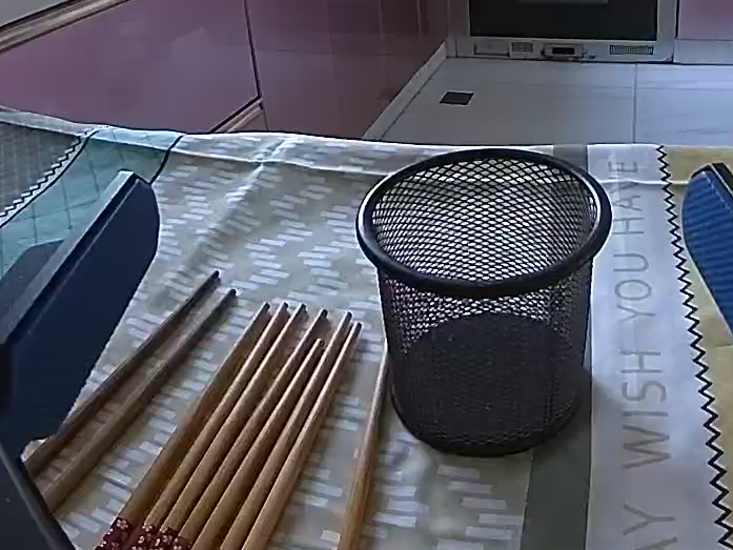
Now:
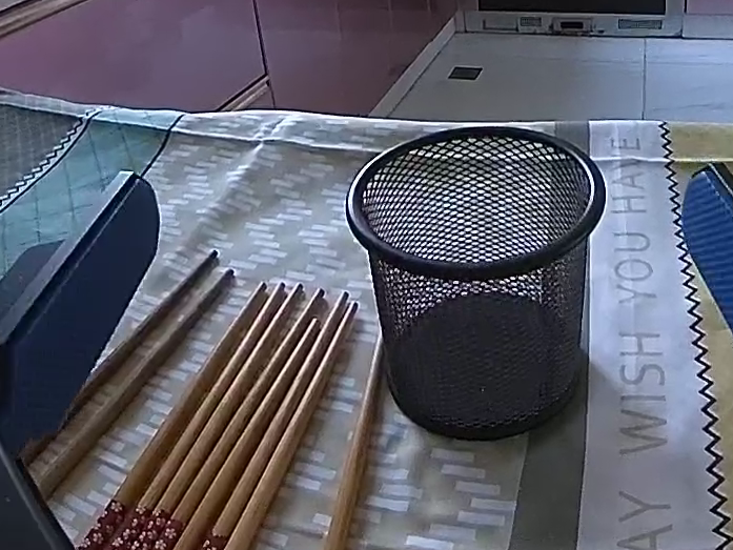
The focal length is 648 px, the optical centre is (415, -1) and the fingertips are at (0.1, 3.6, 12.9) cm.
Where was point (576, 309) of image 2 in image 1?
[581, 327]
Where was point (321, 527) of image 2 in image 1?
[329, 543]
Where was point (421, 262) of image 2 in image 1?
[429, 279]
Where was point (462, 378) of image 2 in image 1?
[469, 395]
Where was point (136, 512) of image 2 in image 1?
[142, 530]
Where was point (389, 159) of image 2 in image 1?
[397, 180]
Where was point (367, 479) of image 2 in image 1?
[374, 496]
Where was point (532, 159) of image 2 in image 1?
[538, 180]
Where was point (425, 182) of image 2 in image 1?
[431, 203]
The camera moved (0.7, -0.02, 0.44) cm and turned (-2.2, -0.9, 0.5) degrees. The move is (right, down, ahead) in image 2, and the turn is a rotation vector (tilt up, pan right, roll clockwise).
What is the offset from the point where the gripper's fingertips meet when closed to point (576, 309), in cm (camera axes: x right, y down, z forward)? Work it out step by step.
Match in image 1: (581, 327)
Lens distortion: too large to triangulate
Depth by eye: about 20.8 cm
Right of the camera: about 5.8 cm
Down from the camera: about 11.1 cm
From the fingertips = (right, down, depth) - fingertips = (5.8, 11.1, 20.8) - (0.1, 3.6, 12.9) = (5.7, 7.5, 7.9) cm
Would closing now pinch that exact spot? no
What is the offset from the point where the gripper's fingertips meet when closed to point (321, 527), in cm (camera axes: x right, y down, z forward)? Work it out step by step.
Match in image 1: (329, 543)
Lens distortion: too large to triangulate
Depth by eye: about 16.9 cm
Right of the camera: about -3.3 cm
Down from the camera: about 18.5 cm
From the fingertips = (right, down, depth) - fingertips = (-3.3, 18.5, 16.9) - (0.1, 3.6, 12.9) = (-3.4, 14.9, 4.0) cm
Would closing now pinch that exact spot? no
